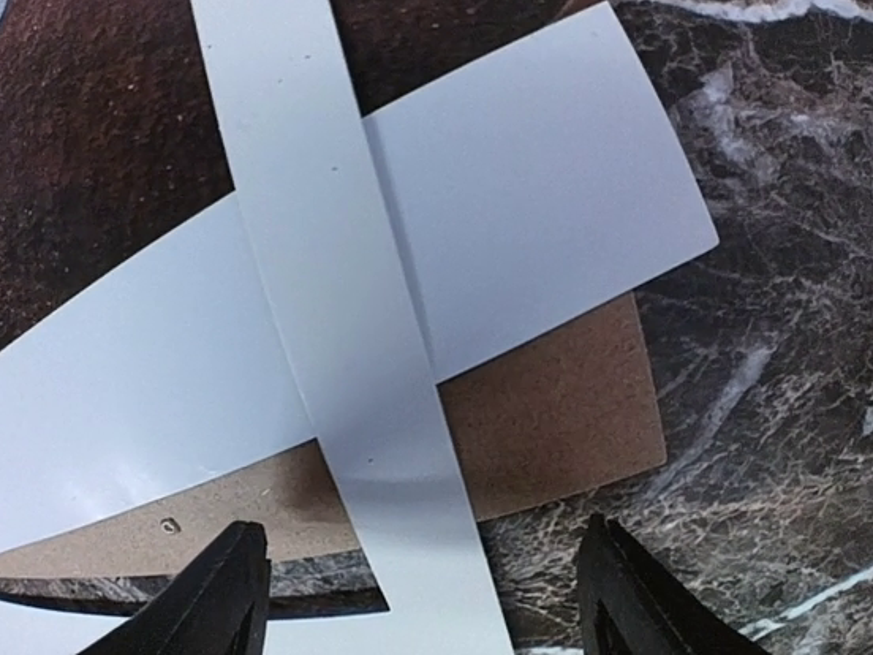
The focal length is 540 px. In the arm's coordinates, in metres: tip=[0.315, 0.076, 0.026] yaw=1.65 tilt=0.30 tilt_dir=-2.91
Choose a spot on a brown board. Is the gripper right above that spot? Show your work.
Brown board: pixel (563, 420)
Spot straight below the gripper: (427, 519)
Gap right in the picture ≈ 0.027 m
Gap up in the picture ≈ 0.023 m
Picture right, in the arm's axes = (cos(yaw), sin(yaw)) = (cos(1.65), sin(1.65)) = (-0.079, 0.997)
Picture up, in the arm's axes = (-sin(yaw), cos(yaw)) = (-0.997, -0.079)
Move = gap right × picture right + gap up × picture up = 0.027 × (-0.079, 0.997) + 0.023 × (-0.997, -0.079) = (-0.025, 0.025) m
Target = tip + move = (0.315, 0.076) + (-0.025, 0.025) = (0.290, 0.101) m
Length of the move = √((-0.025)² + 0.025²) = 0.035 m
Lined up (within 0.02 m)? 0.035 ≥ 0.02, so no
